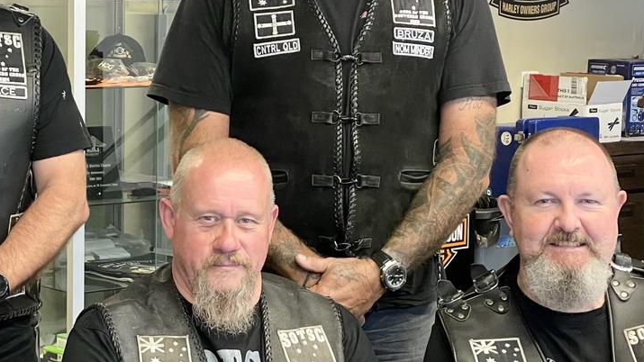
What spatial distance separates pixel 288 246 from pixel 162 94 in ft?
1.49

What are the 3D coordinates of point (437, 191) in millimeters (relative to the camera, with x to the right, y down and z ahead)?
(262, 23, 2882)

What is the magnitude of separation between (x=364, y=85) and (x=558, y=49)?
448 centimetres

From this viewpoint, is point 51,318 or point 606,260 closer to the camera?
point 606,260

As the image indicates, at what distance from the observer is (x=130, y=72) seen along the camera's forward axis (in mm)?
4934

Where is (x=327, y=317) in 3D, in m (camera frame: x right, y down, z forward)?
(0.01, 0.27, 2.48)

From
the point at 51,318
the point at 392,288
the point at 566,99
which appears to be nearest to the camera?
the point at 392,288

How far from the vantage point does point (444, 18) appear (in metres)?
2.93

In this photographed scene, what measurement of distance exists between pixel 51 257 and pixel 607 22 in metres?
5.23

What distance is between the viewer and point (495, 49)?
3.01 meters

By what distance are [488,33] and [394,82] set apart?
0.29 metres

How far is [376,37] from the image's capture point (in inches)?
113

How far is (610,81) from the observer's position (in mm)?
6581

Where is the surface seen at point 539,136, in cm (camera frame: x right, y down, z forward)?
(43, -9, 254)

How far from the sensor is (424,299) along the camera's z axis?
2.99 metres

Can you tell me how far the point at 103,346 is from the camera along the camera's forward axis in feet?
7.63

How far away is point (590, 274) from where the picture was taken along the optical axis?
2458 millimetres

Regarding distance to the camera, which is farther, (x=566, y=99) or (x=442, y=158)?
(x=566, y=99)

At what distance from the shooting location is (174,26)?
2.90 m

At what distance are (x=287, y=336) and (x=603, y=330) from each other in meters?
0.63

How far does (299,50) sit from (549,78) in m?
4.09

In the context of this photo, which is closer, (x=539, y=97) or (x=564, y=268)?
(x=564, y=268)

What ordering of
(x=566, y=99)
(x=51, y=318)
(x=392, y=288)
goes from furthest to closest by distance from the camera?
(x=566, y=99)
(x=51, y=318)
(x=392, y=288)
